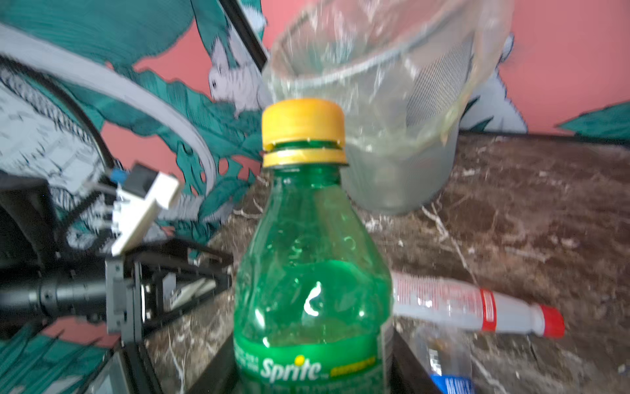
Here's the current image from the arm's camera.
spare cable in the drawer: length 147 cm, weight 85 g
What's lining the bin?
A clear plastic bag is in the bin.
How far away does the red cap located at (553, 322) sit from the point where this was shot? (Unit: centimetres) Answer in a sentence.
The camera sees the red cap located at (553, 322) at a depth of 24.1 cm.
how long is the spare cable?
147 cm
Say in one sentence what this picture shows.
A green Sprite bottle is up close in front of a brown marbled surface with a lined bin, other bottles and a black robot arm nearby.
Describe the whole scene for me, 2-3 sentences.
A green Sprite bottle with a yellow cap fills the middle foreground, with a bag-lined mesh bin behind it on a brown marbled surface. A clear bottle with a red cap lies to the right, near another clear item with a blue label. A black robot arm and gripper come in from the left, against pink and teal leafy wallpaper.
At what distance from the camera does the spot at pixel (199, 287) appear? (Unit: centimetres) Answer in a sentence.
The z-distance from the camera to the spot at pixel (199, 287) is 21.8 cm.
